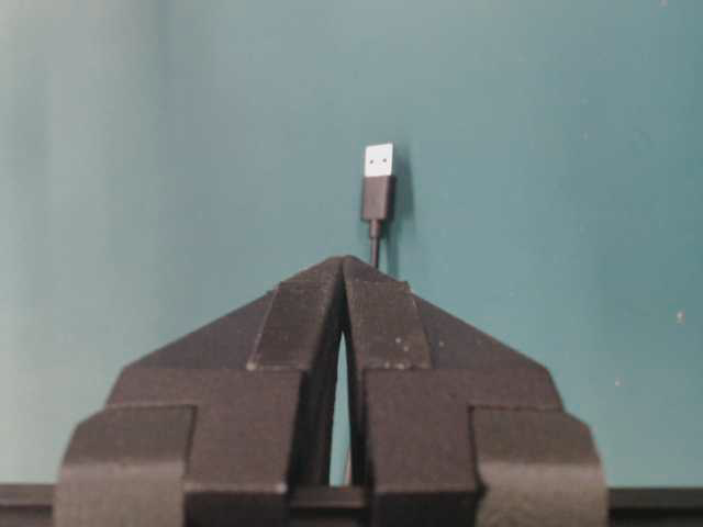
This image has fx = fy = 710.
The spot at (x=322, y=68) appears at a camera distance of 0.292 m.
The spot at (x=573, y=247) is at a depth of 0.282 m.
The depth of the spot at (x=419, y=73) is 0.291 m.
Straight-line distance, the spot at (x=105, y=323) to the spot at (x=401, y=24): 0.169 m.
